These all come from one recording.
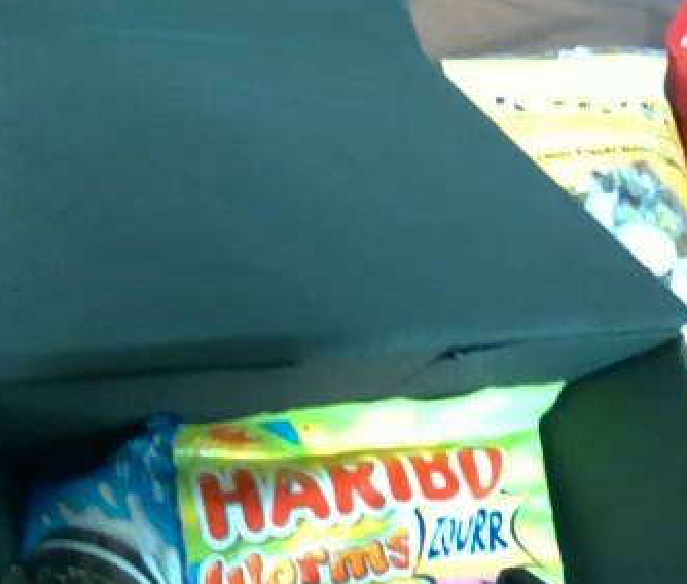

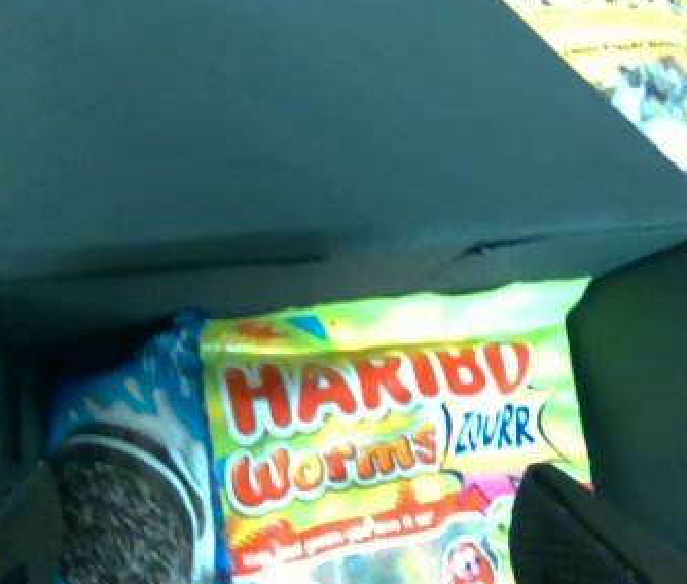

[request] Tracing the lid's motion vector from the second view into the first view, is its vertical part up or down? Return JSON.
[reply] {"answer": "down"}
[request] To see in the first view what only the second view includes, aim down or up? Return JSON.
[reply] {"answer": "down"}
